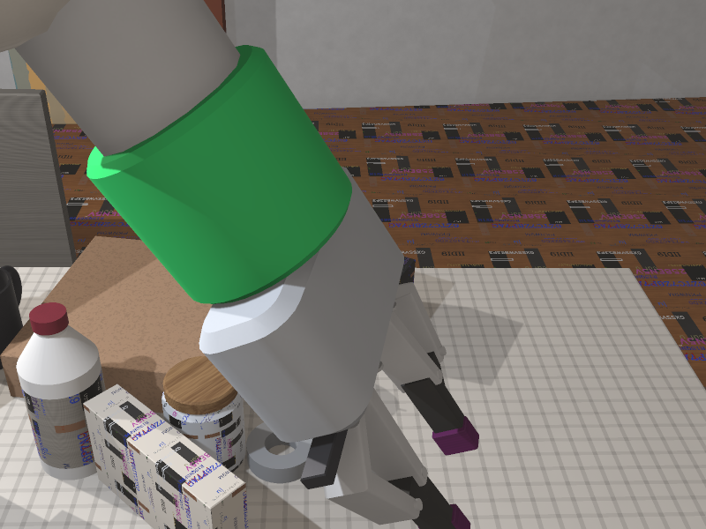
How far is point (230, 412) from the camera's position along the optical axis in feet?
2.286

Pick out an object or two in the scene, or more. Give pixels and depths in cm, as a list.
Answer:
- box [161, 467]: 62.0 cm

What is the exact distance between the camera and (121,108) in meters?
0.232

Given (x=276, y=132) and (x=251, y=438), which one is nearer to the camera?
(x=276, y=132)

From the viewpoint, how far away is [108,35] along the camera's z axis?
8.74 inches

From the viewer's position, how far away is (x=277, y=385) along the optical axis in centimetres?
26.0

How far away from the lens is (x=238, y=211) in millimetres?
243

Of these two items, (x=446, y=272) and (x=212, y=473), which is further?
(x=446, y=272)

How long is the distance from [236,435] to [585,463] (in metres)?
0.338

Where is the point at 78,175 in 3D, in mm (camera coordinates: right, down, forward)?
(-931, -300, 2666)

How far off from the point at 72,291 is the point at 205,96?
708 millimetres

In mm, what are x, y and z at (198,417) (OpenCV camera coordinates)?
(-135, 133, 685)

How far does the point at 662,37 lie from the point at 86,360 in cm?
322.1

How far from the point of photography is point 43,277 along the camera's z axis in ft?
3.307

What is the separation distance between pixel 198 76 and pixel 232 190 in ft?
0.117

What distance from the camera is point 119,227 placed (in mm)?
2381

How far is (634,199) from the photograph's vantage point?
2.639 metres

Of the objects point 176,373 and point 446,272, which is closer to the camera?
point 176,373
